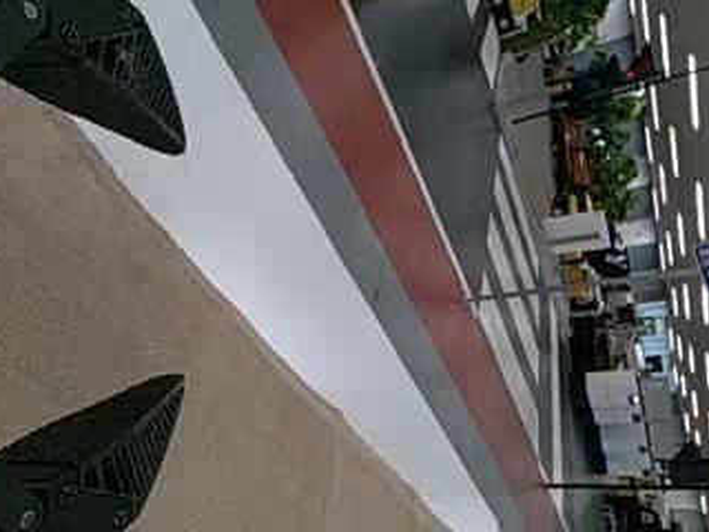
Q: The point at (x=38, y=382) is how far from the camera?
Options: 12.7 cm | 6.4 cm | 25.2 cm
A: 25.2 cm
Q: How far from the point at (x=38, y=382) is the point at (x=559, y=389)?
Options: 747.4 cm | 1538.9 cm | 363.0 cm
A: 747.4 cm
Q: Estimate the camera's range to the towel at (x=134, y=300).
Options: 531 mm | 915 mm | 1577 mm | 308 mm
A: 308 mm
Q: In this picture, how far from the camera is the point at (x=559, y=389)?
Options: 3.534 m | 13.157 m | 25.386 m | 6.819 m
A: 6.819 m
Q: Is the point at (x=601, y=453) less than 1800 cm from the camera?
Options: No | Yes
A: Yes
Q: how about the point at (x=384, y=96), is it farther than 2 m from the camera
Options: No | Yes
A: Yes
